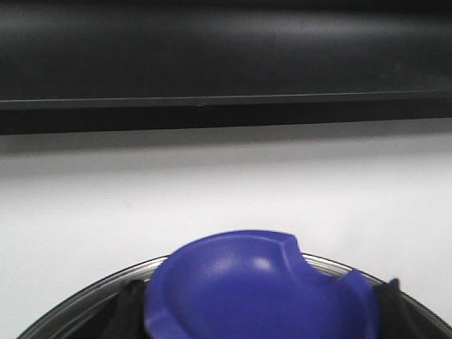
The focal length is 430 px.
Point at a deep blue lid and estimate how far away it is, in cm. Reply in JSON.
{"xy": [255, 326], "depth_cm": 11.2}
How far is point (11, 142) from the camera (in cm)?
34.2
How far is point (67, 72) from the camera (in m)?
0.291
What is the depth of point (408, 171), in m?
0.437
